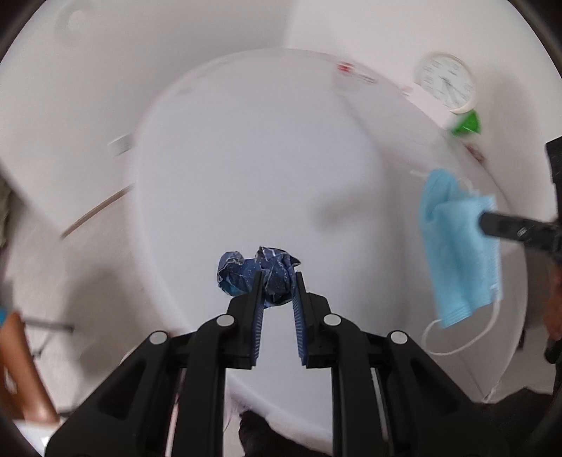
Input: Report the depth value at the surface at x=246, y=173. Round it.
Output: 29 cm
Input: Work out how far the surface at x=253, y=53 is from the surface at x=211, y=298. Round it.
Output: 76 cm
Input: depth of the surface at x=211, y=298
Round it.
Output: 21 cm
